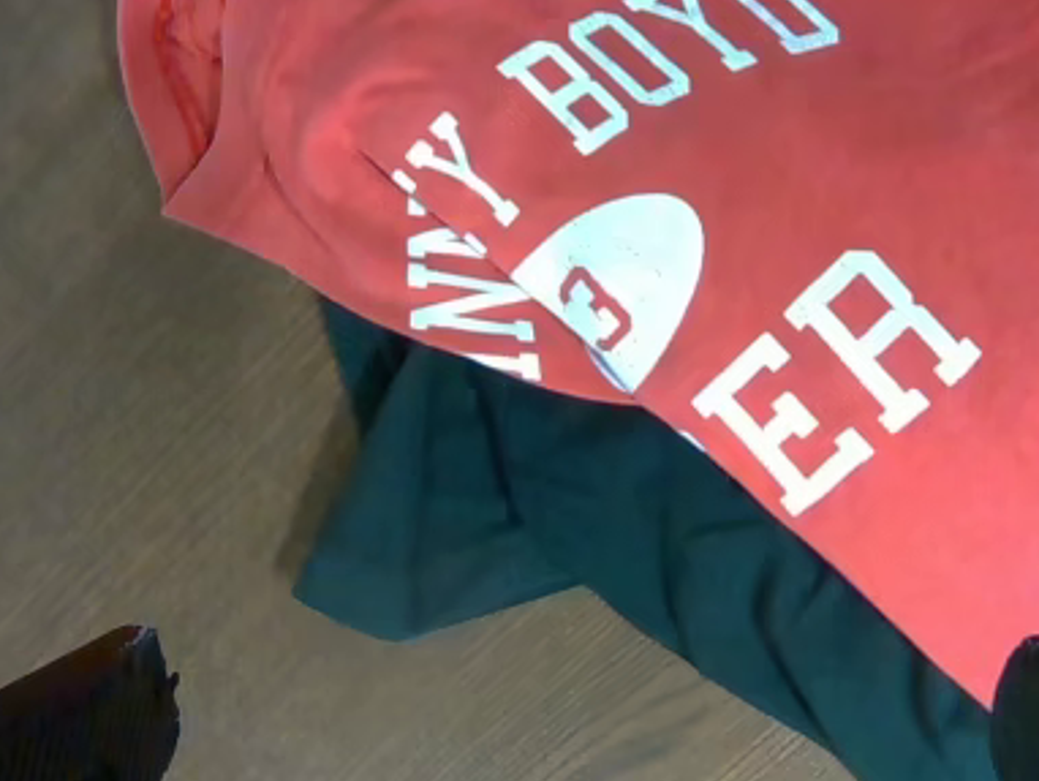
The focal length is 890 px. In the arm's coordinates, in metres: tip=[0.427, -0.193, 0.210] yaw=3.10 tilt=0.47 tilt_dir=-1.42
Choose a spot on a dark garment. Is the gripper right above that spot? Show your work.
Dark garment: pixel (591, 521)
Where the gripper would land: (643, 474)
Error right in the picture ~ -0.018 m
Error up in the picture ~ -0.017 m
Picture right, in the arm's axes = (cos(yaw), sin(yaw)) = (cos(3.10), sin(3.10)) = (-0.999, 0.042)
Picture up, in the arm's axes = (-sin(yaw), cos(yaw)) = (-0.042, -0.999)
Move = error right * picture right + error up * picture up = -0.018 * (-0.999, 0.042) + (-0.017) * (-0.042, -0.999) = (0.019, 0.016) m
Goal = tip + move = (0.427, -0.193) + (0.019, 0.016) = (0.446, -0.177) m
Distance to move = sqrt(0.019**2 + 0.016**2) = 0.025 m
Lined up (within 0.02 m)? 0.025 >= 0.02, so no
